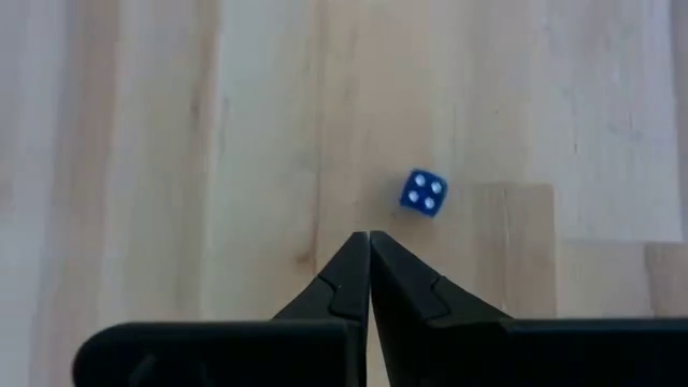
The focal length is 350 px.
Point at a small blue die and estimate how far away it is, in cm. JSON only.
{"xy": [425, 192], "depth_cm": 12.3}
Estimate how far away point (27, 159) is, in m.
0.15
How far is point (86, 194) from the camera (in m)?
0.15
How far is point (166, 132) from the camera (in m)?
0.15
